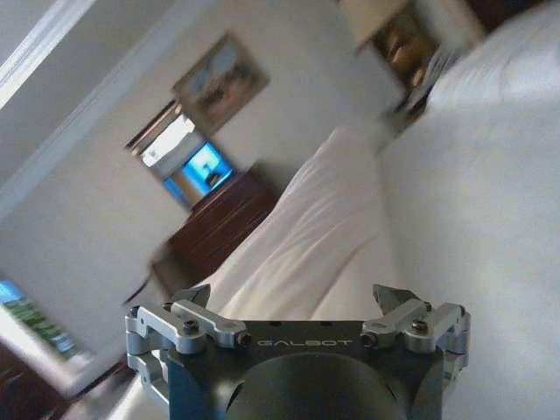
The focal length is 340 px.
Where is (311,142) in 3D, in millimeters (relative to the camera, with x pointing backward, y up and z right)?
(-3404, 702, 356)

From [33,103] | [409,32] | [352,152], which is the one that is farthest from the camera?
[33,103]

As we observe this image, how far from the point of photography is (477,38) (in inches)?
67.35

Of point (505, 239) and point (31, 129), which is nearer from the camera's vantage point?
point (505, 239)

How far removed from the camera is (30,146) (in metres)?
3.264

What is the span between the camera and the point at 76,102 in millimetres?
3246

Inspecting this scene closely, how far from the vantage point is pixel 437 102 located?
1.466 meters

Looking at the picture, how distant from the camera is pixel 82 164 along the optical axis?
3.552 metres

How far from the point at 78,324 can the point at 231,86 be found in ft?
10.792

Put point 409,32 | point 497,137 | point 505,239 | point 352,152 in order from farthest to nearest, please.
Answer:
point 409,32
point 352,152
point 497,137
point 505,239

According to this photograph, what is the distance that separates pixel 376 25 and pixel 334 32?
1391mm

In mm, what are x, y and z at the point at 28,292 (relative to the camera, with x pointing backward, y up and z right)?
(-3975, -936, -2900)

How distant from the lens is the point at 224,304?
0.627 metres

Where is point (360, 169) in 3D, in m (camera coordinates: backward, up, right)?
(-1.012, 0.129, 0.251)

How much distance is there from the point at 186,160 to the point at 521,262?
129.54 inches

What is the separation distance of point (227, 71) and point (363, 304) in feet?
10.415

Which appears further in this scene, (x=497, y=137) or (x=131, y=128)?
(x=131, y=128)

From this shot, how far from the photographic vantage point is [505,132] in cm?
87.1

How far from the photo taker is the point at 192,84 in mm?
3300

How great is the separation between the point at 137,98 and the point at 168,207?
3.720ft

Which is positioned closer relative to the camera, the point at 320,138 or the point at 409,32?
the point at 409,32

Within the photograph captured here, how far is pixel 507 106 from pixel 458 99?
37.4 centimetres

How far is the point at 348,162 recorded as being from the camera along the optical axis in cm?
103.7
